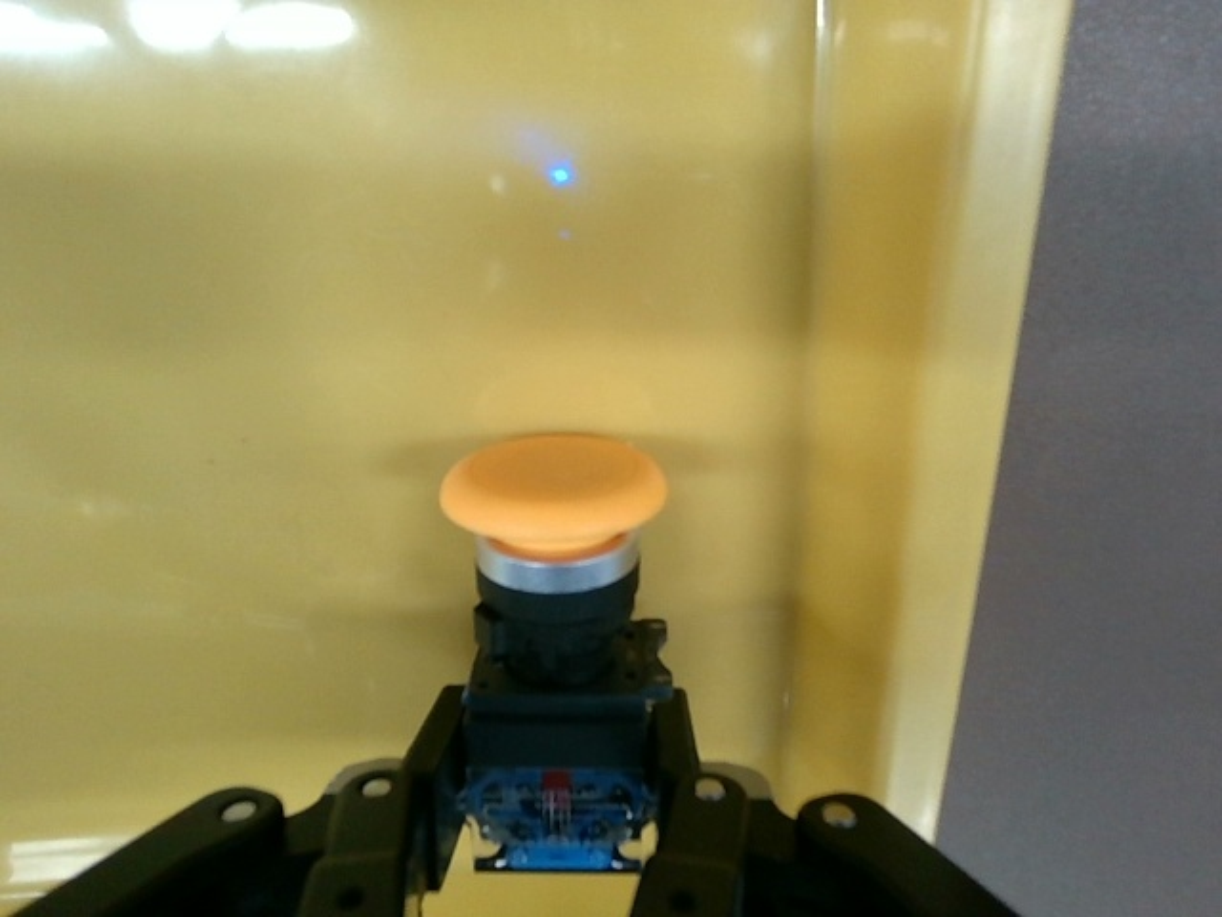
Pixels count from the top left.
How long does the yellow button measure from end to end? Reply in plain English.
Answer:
In real life, the yellow button is about 39mm long.
